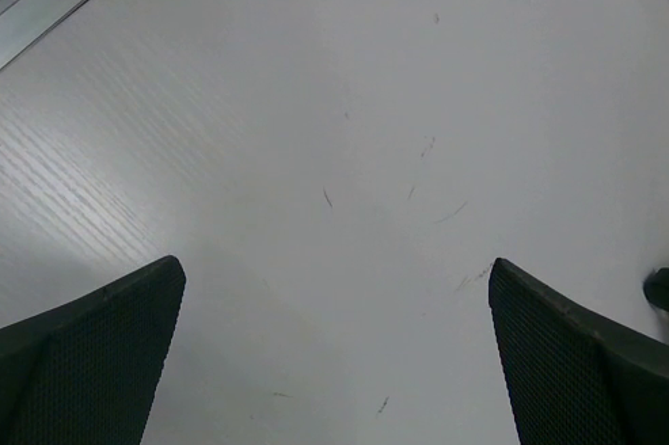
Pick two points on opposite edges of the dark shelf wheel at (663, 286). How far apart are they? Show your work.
Actual size: about 4.0 cm
Opposite edges: (663, 267), (663, 310)
Apparent size = 310 - 267 = 43 px
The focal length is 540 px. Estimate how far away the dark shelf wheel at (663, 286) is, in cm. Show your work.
Depth = focal length * actual size / apparent size = 540 * 4.0 / 43 = 50.2 cm
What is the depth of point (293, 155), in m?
0.343
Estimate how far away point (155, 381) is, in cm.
12.7
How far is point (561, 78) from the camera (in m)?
0.475
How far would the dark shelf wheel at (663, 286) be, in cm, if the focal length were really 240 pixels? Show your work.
Depth = focal length * actual size / apparent size = 240 * 4.0 / 43 = 22.3 cm
